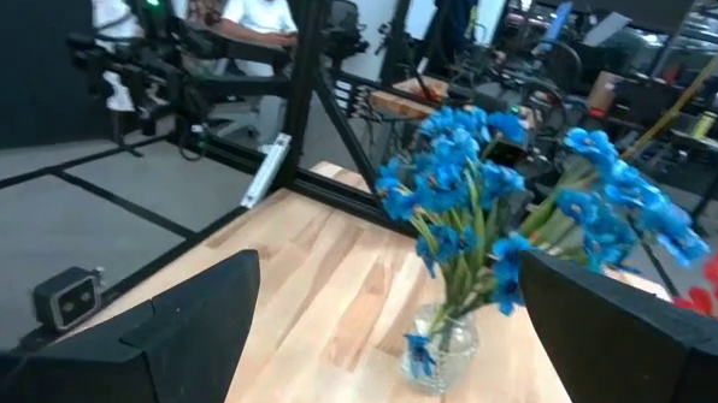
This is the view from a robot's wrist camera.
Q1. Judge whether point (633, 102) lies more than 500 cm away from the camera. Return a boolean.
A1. false

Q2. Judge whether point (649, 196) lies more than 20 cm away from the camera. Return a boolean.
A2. true

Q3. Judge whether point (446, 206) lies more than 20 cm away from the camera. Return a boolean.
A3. true

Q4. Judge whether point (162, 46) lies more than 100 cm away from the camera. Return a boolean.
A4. false

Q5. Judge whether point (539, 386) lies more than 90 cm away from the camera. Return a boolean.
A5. false

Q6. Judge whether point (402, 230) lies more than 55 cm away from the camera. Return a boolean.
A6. true

